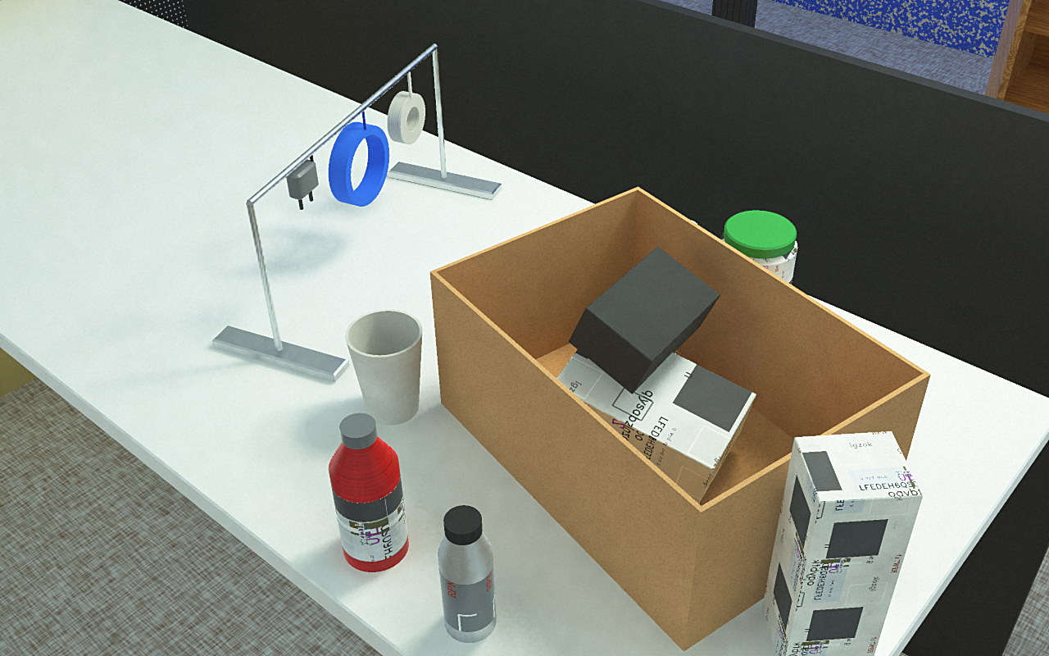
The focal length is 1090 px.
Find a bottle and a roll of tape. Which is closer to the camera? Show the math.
Bottle: at (466, 576), depth ~ 86.0 cm
Roll of tape: at (345, 159), depth ~ 124.7 cm
Compare the depths: 86.0 < 124.7
Closer to the camera: bottle
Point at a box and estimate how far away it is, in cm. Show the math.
Location: (839, 544)
Opposite edges: (776, 532), (904, 557)
Apparent size = sqrt((904 - 776)**2 + (557 - 532)**2) = 130 px
Real size ~ 9.9 cm
Distance from the camera = focal length * real size / apparent size = 1090 * 9.9 / 130 = 83.0 cm
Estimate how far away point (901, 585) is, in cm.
95.2
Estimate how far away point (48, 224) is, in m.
1.436
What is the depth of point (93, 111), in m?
1.687
